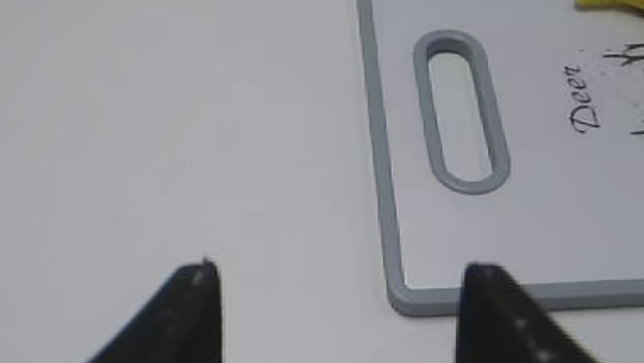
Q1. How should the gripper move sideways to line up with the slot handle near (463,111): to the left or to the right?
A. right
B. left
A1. A.

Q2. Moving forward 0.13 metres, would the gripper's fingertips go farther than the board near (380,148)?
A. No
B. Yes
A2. A.

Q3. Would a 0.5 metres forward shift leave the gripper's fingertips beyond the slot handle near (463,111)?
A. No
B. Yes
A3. B.

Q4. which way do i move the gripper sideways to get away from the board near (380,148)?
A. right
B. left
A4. B.

